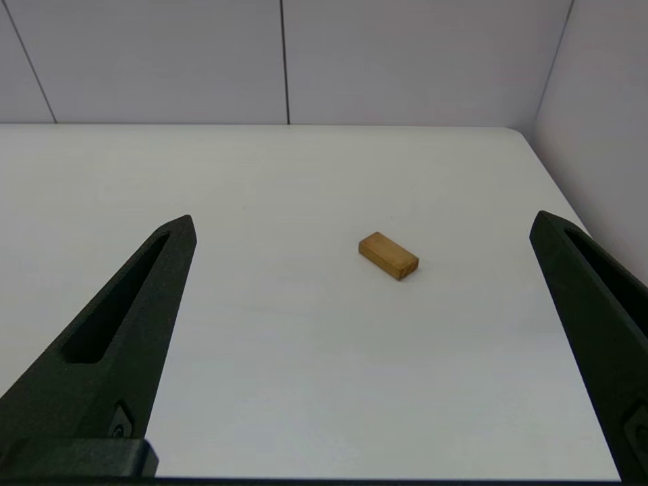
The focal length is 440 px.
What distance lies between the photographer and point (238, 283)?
0.425 metres

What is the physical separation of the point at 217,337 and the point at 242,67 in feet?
1.436

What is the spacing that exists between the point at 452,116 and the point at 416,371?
0.475m

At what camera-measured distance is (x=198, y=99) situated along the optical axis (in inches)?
26.84

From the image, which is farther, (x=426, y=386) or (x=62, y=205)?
(x=62, y=205)

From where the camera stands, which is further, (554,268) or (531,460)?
(531,460)

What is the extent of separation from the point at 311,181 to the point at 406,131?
0.681ft

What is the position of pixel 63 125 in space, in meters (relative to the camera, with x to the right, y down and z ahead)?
(-0.429, -0.193, 0.712)

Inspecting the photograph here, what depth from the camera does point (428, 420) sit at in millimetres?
315

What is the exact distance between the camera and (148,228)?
495mm

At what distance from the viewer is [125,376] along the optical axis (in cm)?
8.0

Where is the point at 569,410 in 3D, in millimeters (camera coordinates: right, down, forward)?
(182, 124, 320)

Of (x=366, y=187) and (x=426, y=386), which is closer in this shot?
(x=426, y=386)

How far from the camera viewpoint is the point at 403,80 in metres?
0.653

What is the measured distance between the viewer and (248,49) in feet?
2.064

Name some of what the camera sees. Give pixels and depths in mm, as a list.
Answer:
- rectangular block (388, 255): 437 mm

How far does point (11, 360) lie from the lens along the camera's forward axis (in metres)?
0.356

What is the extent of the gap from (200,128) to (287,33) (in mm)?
203
